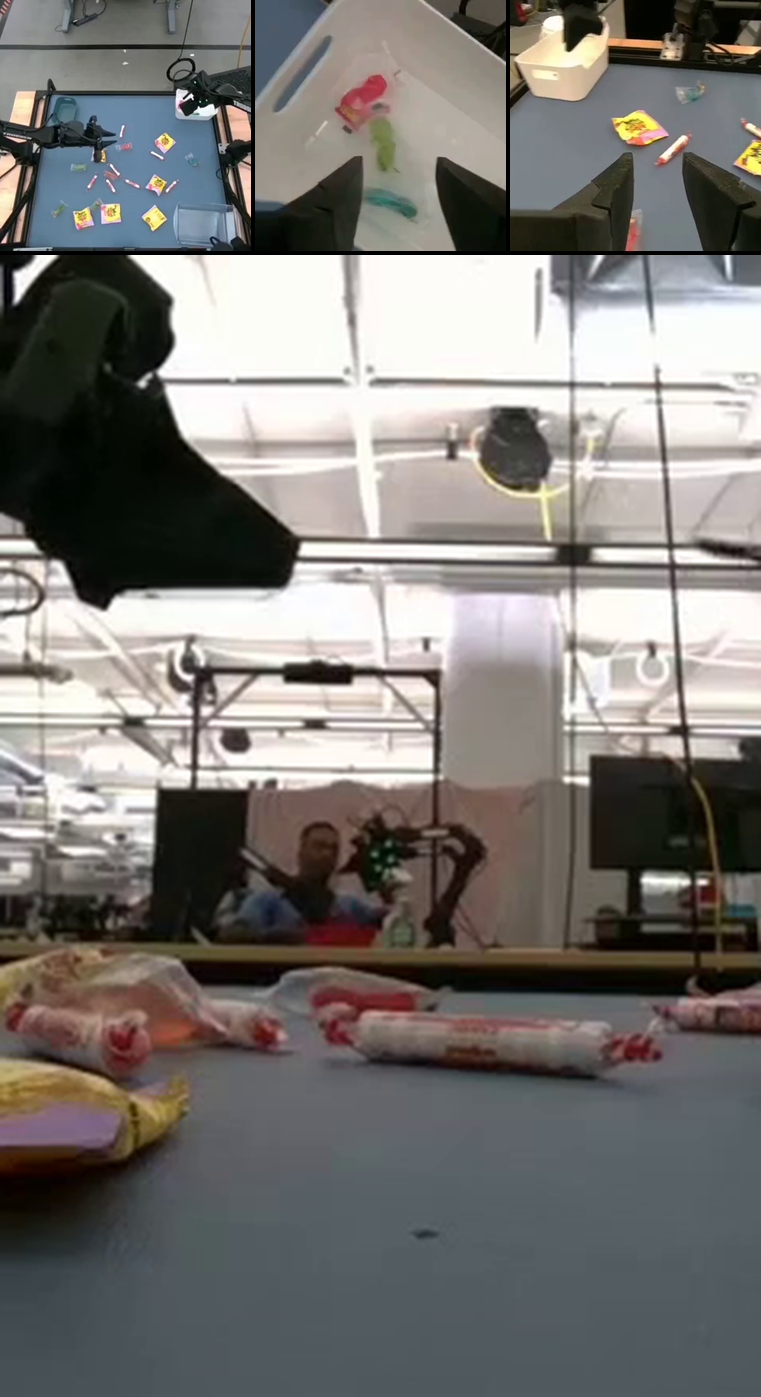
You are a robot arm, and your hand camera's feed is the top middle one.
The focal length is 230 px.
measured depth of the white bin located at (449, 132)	20.6 cm.
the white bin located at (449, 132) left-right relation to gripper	Right.
